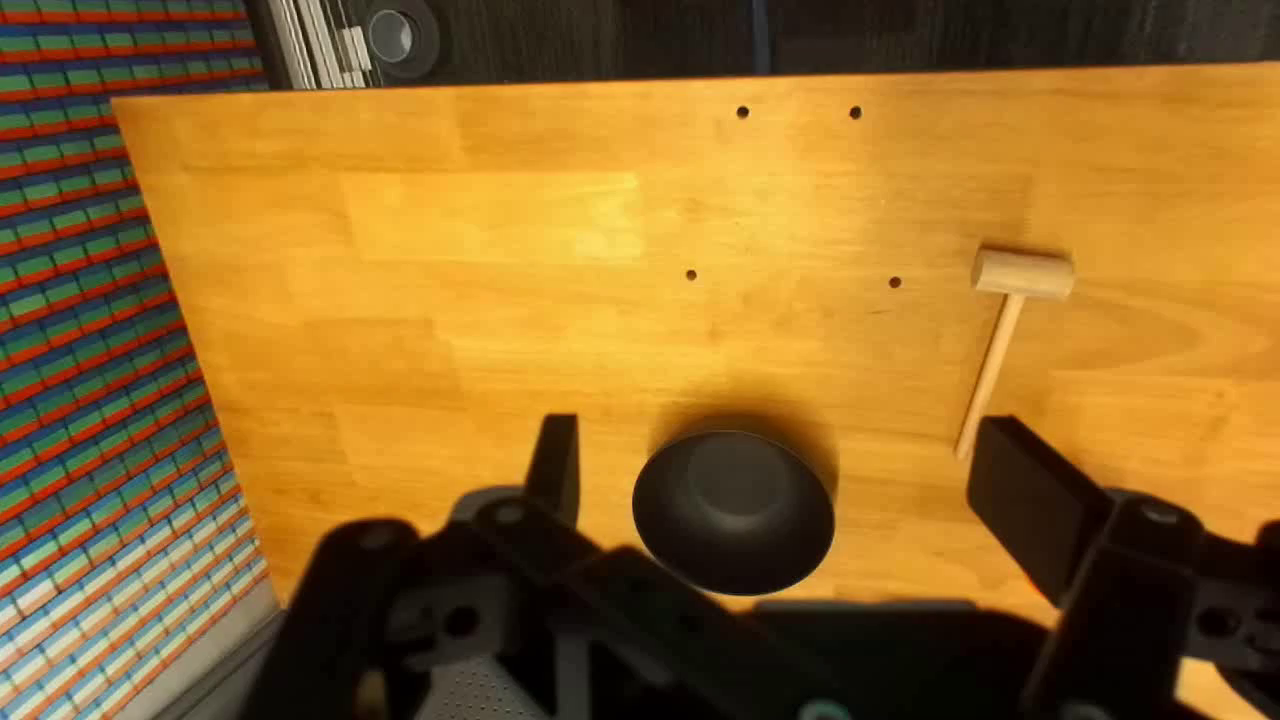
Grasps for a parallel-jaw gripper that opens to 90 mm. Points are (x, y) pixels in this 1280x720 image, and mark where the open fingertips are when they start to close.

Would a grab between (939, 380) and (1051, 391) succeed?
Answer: No

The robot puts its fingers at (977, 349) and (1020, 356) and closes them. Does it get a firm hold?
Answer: No

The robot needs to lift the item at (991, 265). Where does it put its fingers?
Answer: [[978, 323], [1022, 327]]

